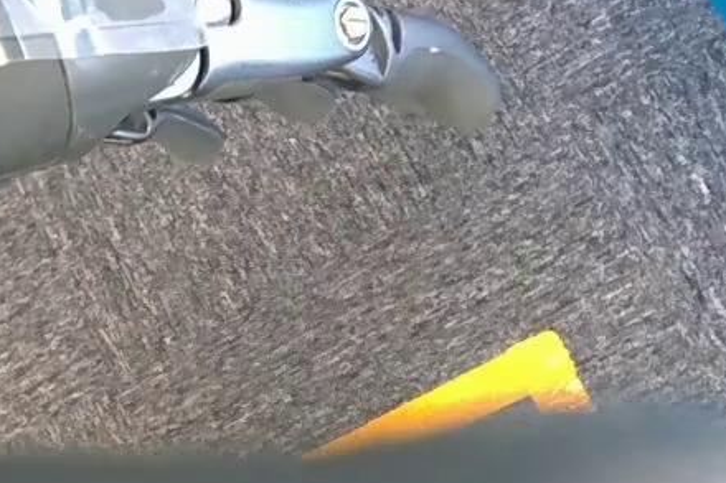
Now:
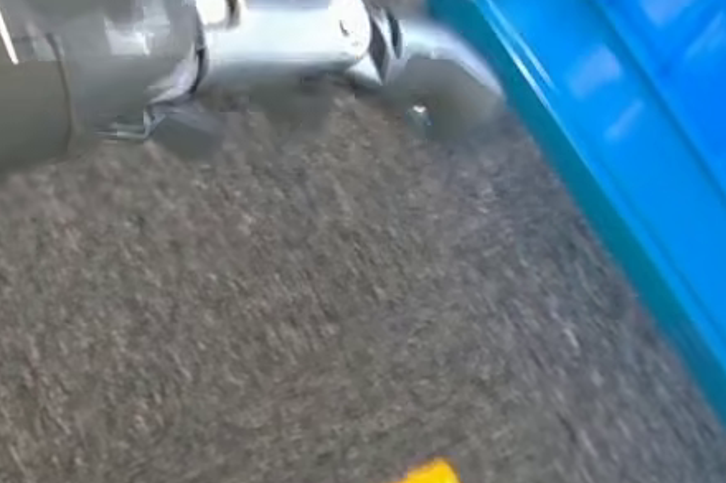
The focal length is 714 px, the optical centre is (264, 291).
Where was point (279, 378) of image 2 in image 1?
[368, 246]
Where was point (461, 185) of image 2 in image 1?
[568, 14]
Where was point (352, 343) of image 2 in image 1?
[446, 204]
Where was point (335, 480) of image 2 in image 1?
[432, 350]
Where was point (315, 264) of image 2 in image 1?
[403, 119]
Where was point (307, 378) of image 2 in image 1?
[398, 244]
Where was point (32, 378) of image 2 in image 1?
[115, 260]
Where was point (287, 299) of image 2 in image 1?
[374, 160]
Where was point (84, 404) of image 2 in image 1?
[169, 283]
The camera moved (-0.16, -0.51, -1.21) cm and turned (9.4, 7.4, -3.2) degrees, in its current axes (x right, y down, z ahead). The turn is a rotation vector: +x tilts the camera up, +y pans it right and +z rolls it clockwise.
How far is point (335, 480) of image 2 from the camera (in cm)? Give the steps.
Match in image 1: (432, 350)
Lens distortion: small
With the camera's turn undone = (432, 350) rotated by (-9.4, -7.4, 3.2) degrees = (333, 475)
Parallax in y = 475 - 480 = -5 px, too small to triangulate
Depth ≈ 22.1 cm
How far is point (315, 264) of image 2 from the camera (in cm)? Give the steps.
Match in image 1: (403, 119)
Lens distortion: small
With the camera's turn undone = (403, 119) rotated by (-9.4, -7.4, 3.2) degrees = (313, 246)
Parallax in y = 246 - 264 = -18 px
Pixels from centre = 246 - 291 = -45 px
Depth = (focal length × move down - pixels from centre × move ahead) / parallax = (714 × (-0.51) - (-45) × (-1.21)) / (-18) = (-364.14 - 54.45) / (-18) = -418.59 / (-18) = 23.3 cm
